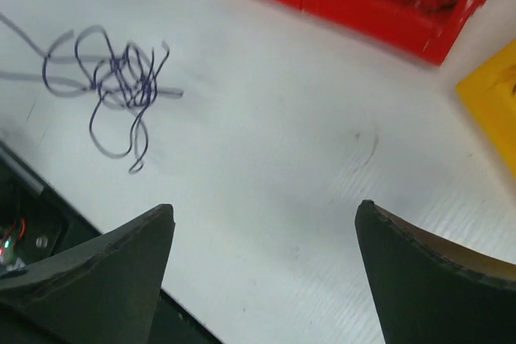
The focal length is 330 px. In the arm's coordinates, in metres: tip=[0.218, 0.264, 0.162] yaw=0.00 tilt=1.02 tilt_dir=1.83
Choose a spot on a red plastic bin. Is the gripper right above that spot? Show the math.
Red plastic bin: pixel (373, 8)
Going straight down, the gripper lands at: (327, 199)
Error right in the picture ≈ 0.046 m
Error up in the picture ≈ 0.138 m
Picture right, in the arm's axes = (cos(yaw), sin(yaw)) = (cos(0.00), sin(0.00)) = (1.000, 0.000)
Picture up, in the arm's axes = (-sin(yaw), cos(yaw)) = (0.000, 1.000)
Move = error right × picture right + error up × picture up = 0.046 × (1.000, 0.000) + 0.138 × (0.000, 1.000) = (0.046, 0.138) m
Goal = tip + move = (0.218, 0.264) + (0.046, 0.138) = (0.264, 0.402) m
Distance to move = √(0.046² + 0.138²) = 0.145 m
Lined up (within 0.02 m)? 0.145 ≥ 0.02, so no
